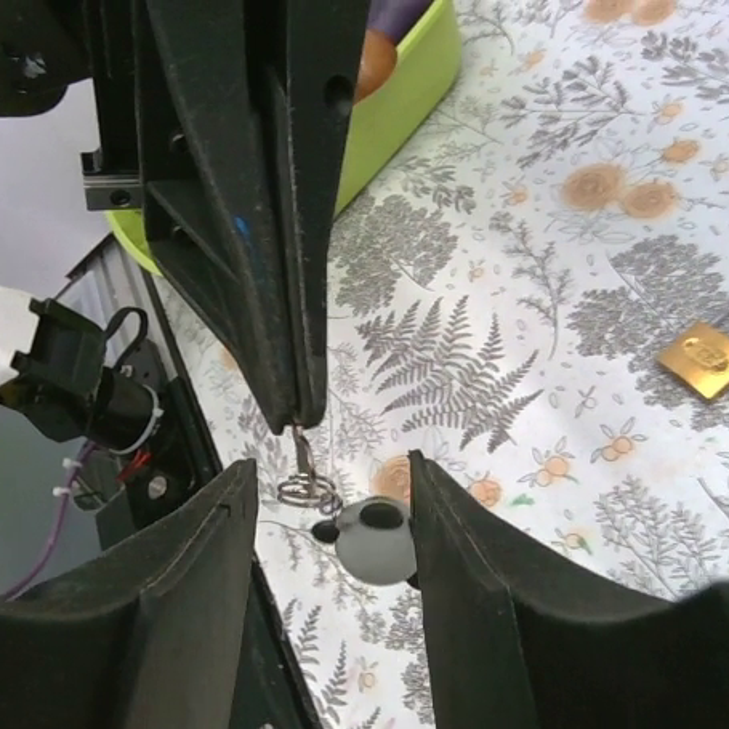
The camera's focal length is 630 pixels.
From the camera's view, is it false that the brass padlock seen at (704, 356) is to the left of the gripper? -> yes
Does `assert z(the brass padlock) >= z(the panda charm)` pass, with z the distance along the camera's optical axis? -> yes
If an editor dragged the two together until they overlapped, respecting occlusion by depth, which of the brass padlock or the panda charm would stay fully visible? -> the panda charm
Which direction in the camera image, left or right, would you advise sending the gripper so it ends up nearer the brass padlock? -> right
